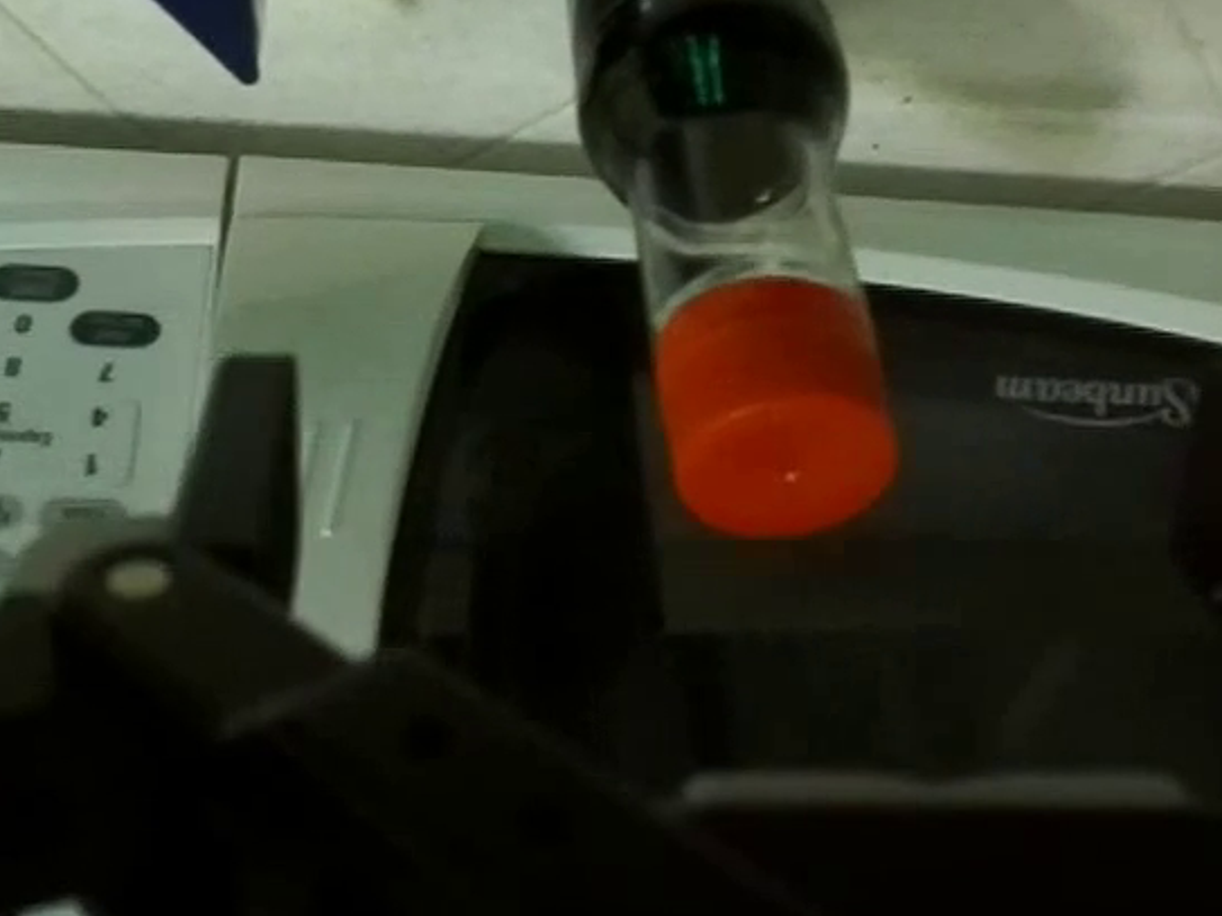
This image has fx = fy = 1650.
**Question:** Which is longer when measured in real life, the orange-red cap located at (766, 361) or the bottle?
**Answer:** the bottle

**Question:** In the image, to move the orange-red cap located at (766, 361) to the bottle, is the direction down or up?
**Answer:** up

